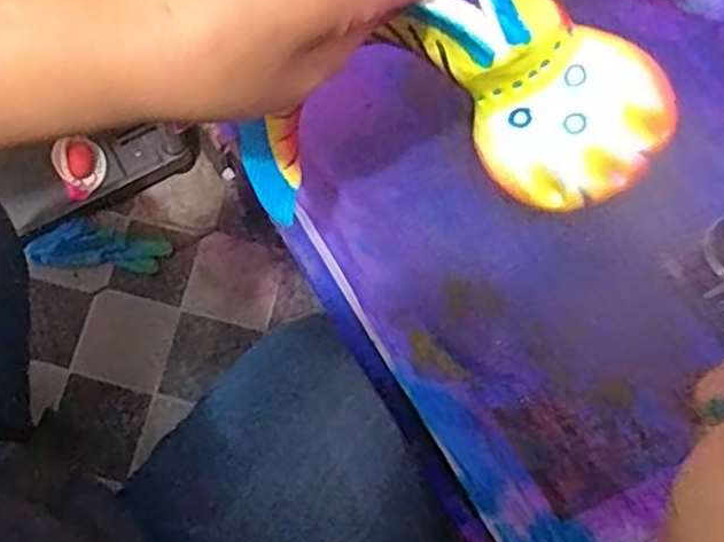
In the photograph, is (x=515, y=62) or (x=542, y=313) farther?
(x=542, y=313)

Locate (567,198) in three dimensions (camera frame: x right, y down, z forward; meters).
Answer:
(0.083, -0.030, 0.317)

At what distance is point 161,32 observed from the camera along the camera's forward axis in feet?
0.714

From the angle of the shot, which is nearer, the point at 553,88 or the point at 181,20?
the point at 181,20

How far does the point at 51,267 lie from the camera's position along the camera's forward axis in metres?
0.873

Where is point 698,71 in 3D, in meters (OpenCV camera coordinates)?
(0.196, -0.119, 0.464)

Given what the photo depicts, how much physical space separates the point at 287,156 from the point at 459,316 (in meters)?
0.133

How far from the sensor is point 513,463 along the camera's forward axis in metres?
0.388

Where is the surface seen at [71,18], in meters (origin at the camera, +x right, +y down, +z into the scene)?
(-0.091, -0.079, 0.216)

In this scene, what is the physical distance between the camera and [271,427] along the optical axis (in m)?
0.425

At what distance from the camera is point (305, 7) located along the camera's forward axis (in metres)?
0.215

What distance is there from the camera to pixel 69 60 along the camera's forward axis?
8.42 inches

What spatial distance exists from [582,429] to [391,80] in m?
0.219

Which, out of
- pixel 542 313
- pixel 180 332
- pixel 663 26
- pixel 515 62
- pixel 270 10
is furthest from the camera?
pixel 180 332

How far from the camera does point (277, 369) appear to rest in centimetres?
45.1

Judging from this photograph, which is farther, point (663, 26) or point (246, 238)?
point (246, 238)

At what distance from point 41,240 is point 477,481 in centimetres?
67.9

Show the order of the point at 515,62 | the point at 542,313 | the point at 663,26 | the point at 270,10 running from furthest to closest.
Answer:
1. the point at 663,26
2. the point at 542,313
3. the point at 515,62
4. the point at 270,10

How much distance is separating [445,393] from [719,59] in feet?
0.870

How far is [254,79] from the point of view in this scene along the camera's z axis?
0.228m

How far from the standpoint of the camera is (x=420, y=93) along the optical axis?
0.438 meters

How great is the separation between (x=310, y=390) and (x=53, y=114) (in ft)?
0.826

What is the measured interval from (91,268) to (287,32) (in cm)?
74.4
